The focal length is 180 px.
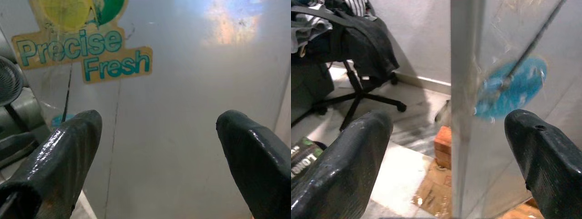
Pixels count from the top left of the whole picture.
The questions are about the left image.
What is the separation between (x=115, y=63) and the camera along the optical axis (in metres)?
0.259

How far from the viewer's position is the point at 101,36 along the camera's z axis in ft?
0.773

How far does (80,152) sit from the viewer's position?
74 millimetres

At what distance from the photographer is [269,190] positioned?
0.207 ft

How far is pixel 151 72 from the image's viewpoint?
0.284 meters

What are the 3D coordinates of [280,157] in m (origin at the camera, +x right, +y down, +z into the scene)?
(0.045, 0.017, 0.060)

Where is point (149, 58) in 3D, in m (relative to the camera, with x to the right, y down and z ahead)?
(0.006, -0.070, 0.272)

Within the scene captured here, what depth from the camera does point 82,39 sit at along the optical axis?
0.764ft

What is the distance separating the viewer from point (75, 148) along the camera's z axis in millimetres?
70

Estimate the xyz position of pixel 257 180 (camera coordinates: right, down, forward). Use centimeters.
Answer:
(4.2, 2.8, 6.9)

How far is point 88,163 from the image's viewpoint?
8.4cm

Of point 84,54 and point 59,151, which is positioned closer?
point 59,151

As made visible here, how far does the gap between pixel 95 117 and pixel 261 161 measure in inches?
3.01

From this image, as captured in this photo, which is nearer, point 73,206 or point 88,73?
point 73,206

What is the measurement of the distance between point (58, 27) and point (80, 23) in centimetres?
2.7

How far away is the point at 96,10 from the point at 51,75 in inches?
4.11

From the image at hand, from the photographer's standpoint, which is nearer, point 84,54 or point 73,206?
point 73,206

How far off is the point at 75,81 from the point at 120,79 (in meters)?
0.063

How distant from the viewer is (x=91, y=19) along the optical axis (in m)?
0.223

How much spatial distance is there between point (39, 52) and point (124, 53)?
0.108 m
